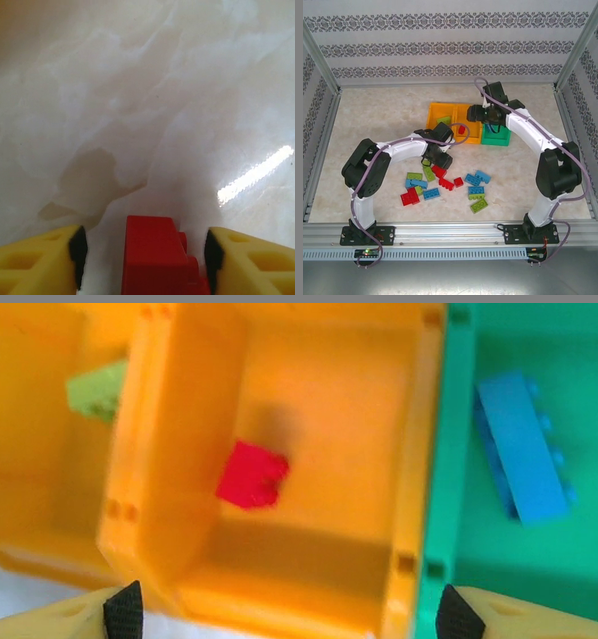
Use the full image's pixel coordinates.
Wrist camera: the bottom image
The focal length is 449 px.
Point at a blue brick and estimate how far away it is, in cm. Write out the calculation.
Pixel: (524, 448)
Endpoints: (497, 375), (545, 518)
Apparent size = sqrt((545 - 497)^2 + (518 - 375)^2) = 151 px
True size ≈ 6.4 cm
Distance from the camera = focal length * true size / apparent size = 449 * 6.4 / 151 = 19.0 cm
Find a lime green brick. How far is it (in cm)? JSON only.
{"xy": [98, 389], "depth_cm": 25.4}
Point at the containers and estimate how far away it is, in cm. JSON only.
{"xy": [422, 390], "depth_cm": 16.0}
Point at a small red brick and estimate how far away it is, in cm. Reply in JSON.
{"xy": [252, 475], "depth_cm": 22.1}
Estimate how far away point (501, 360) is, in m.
0.223
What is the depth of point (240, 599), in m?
0.207
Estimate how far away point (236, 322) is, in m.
0.252
